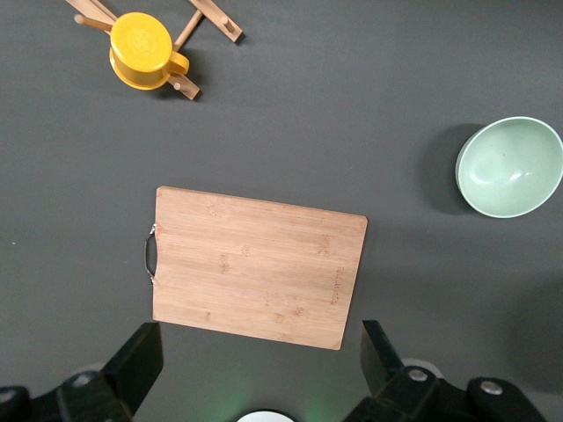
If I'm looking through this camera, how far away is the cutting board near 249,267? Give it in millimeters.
Depth: 553 mm.
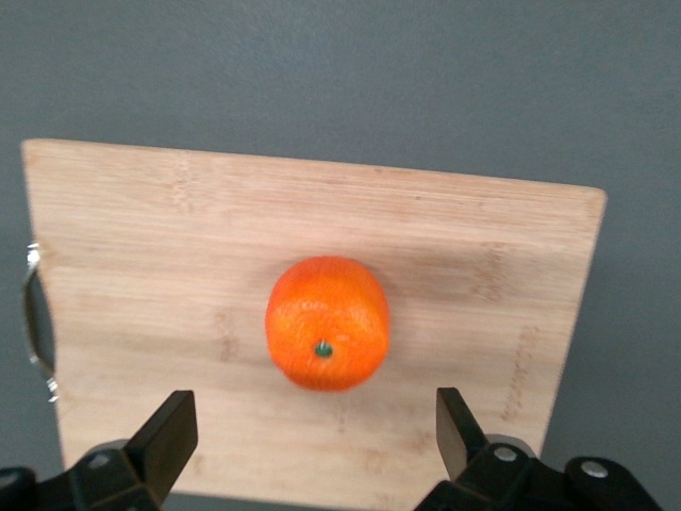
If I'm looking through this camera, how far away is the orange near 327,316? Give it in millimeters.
Depth: 194 mm.
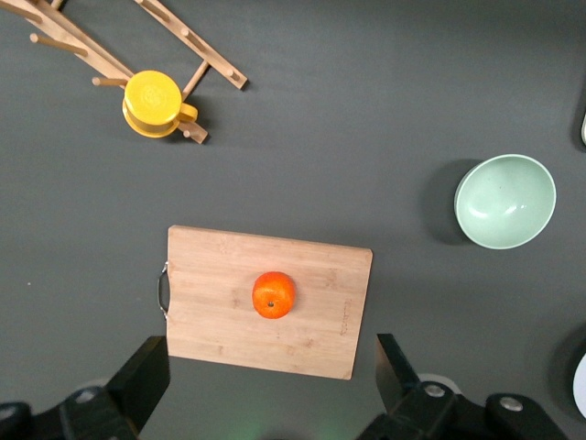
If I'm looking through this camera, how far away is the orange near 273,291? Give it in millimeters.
Depth: 529 mm.
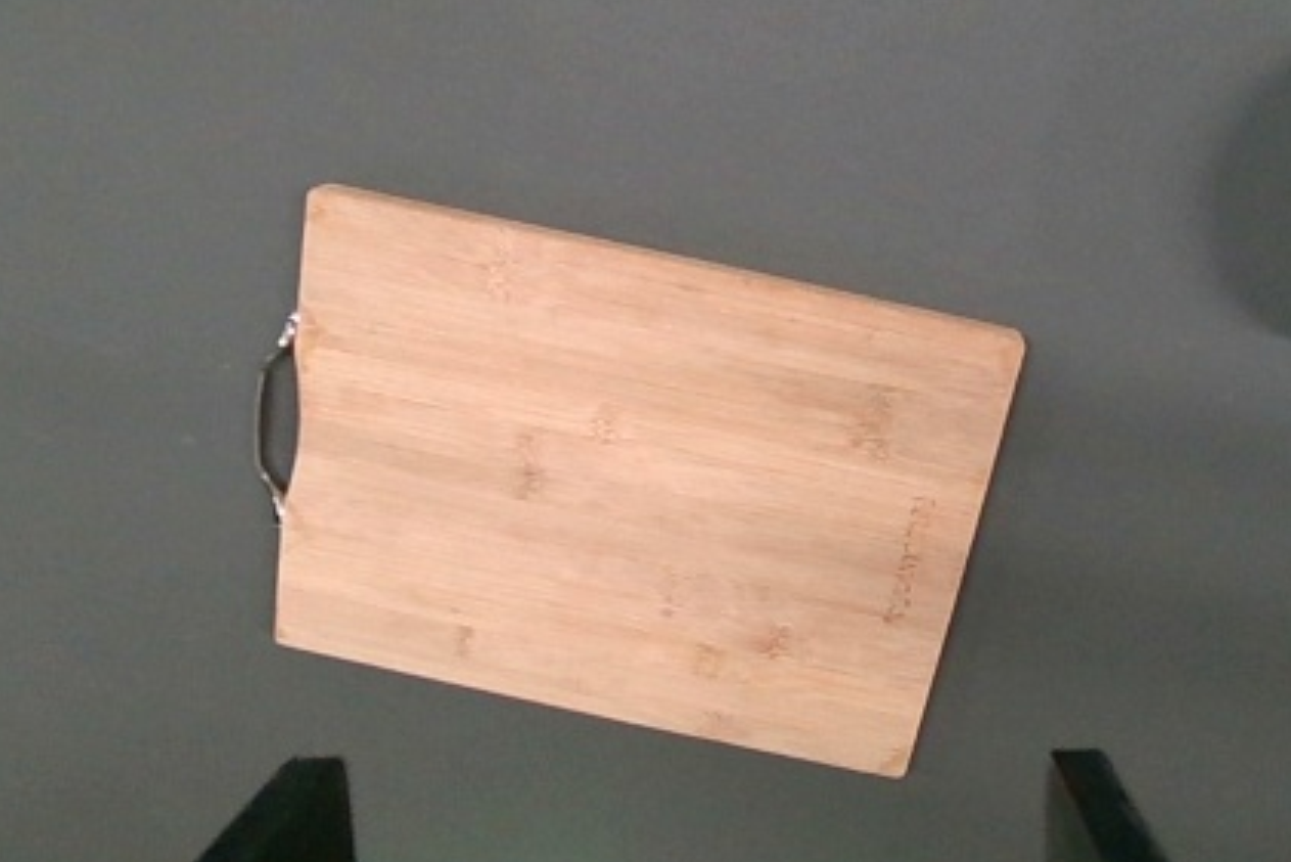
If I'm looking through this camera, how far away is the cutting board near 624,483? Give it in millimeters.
Depth: 564 mm.
